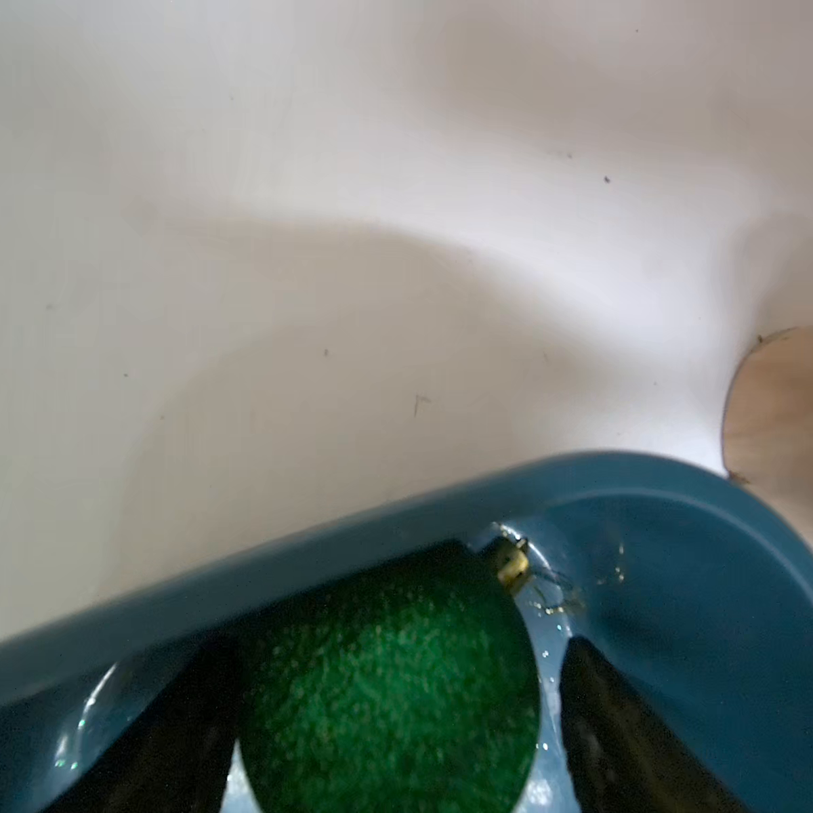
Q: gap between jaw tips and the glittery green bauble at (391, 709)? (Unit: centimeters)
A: Something like 1.6 cm.
